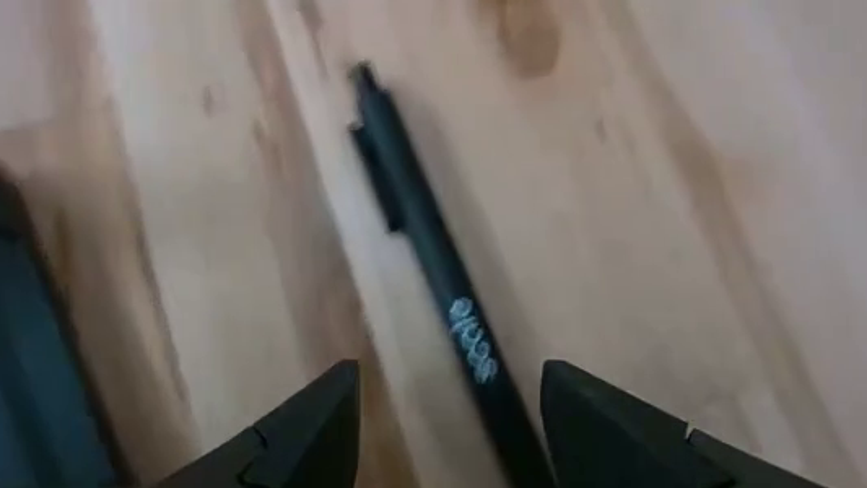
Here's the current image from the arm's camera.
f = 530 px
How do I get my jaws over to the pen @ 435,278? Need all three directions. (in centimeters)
left 0.5cm; up 1.7cm; forward 2.3cm
